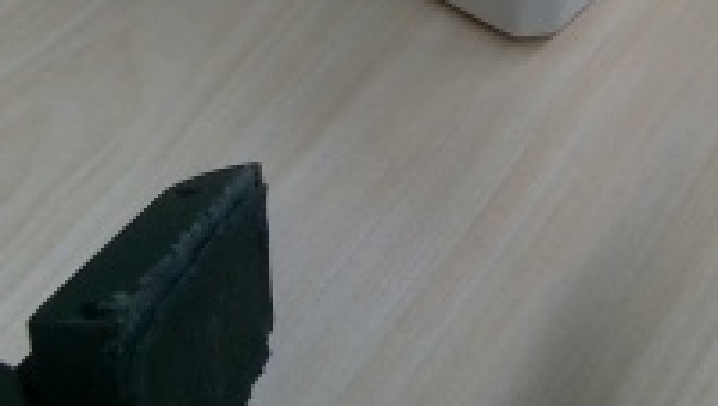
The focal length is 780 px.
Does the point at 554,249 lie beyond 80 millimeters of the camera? Yes
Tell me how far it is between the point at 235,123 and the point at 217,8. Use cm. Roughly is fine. 4 centimeters
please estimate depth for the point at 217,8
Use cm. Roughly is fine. 22 centimeters, roughly.
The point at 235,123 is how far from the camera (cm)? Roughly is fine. Roughly 20 centimeters from the viewpoint.
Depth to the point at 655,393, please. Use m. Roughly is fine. I'd estimate 0.16 meters.
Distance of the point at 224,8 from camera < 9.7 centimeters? No
